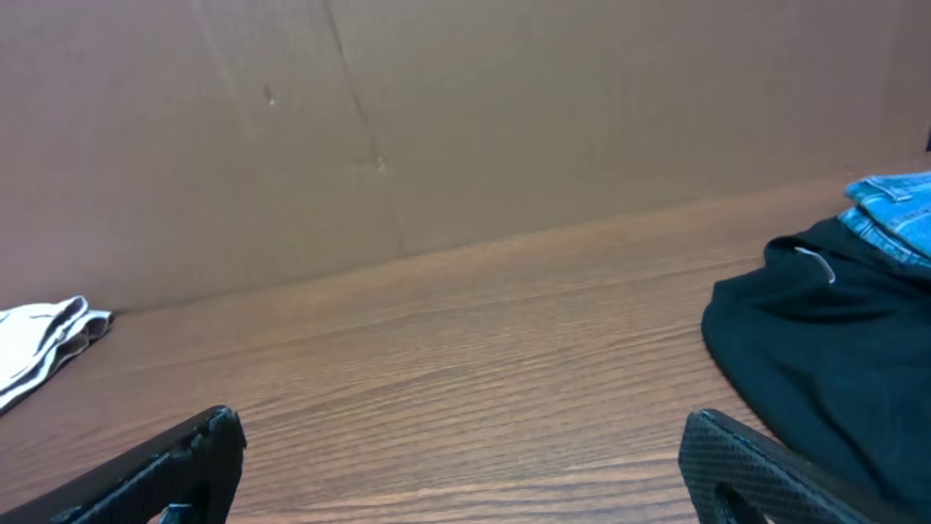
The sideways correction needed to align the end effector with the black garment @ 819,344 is 9.6 in to the right.
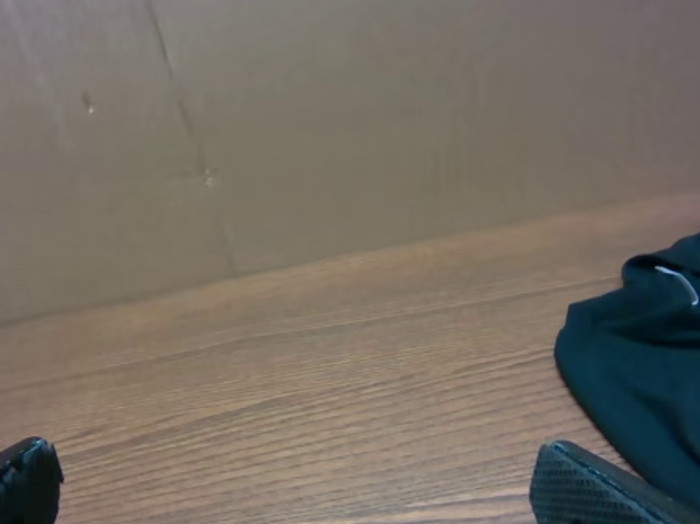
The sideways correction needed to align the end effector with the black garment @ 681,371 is 9.6 in to the right.
